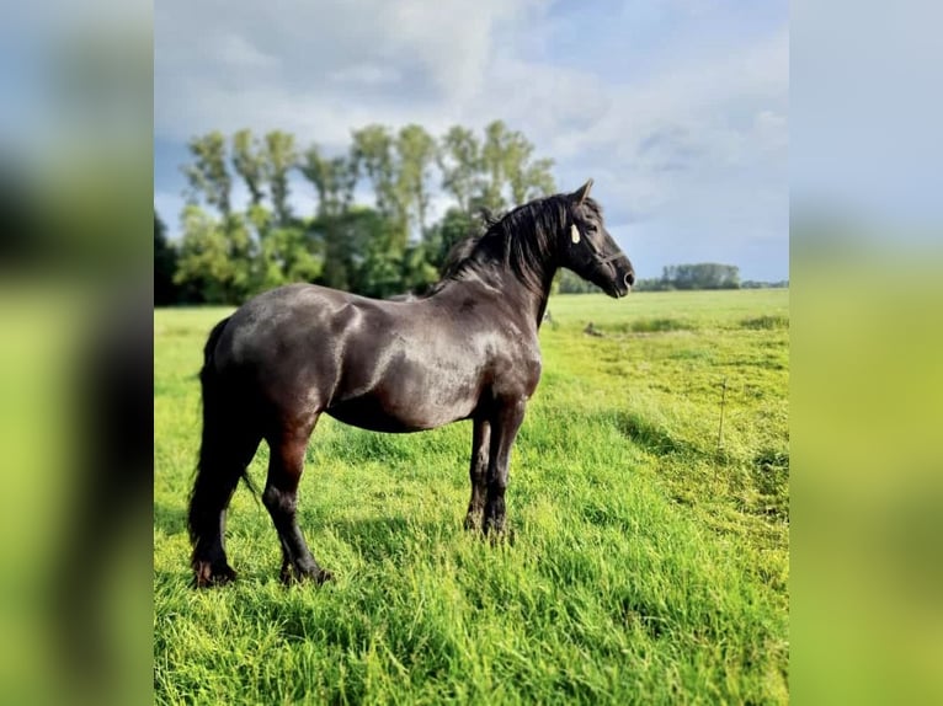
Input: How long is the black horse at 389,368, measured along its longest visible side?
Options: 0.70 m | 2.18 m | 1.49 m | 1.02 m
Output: 2.18 m
